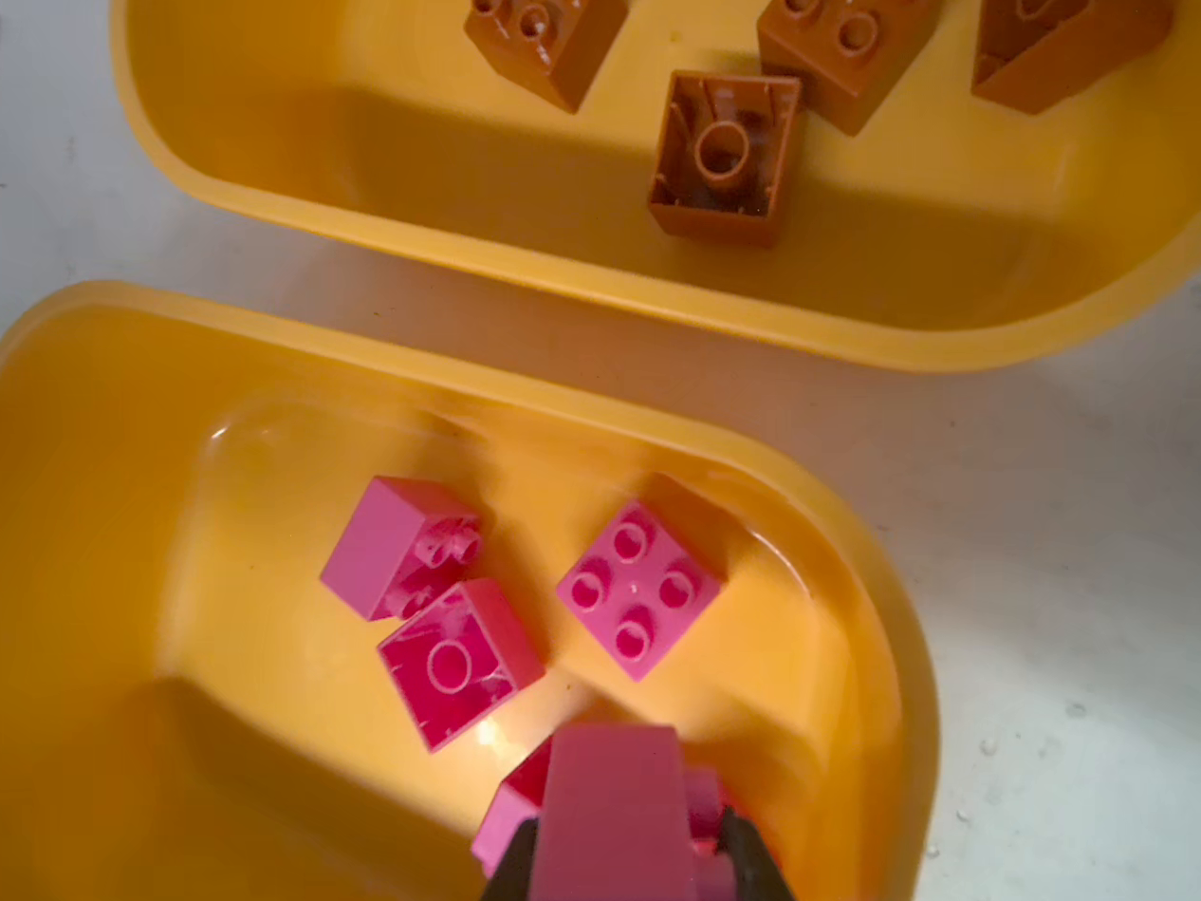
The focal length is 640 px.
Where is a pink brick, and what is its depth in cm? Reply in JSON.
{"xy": [636, 591], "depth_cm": 16.1}
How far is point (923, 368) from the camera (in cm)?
10.5
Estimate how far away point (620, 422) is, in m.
0.12
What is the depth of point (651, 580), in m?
0.16
